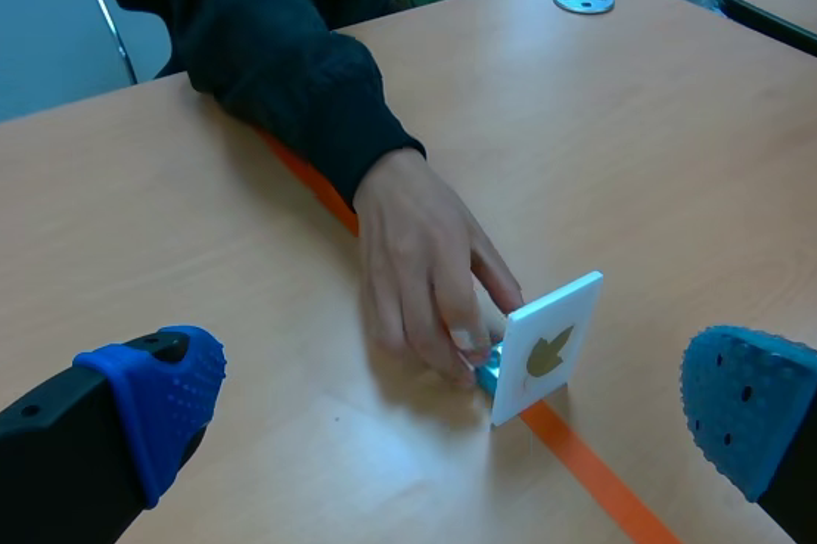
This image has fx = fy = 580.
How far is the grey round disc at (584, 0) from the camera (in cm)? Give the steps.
True span ~ 6.8 cm
Edges: (555, 0), (614, 0)
Apparent span = 614 - 555 = 59 px
Distance from the camera = focal length * true span / apparent span = 580 * 6.8 / 59 = 66.8 cm
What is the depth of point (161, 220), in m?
0.426
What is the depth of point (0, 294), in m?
0.379
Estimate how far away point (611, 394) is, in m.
0.348
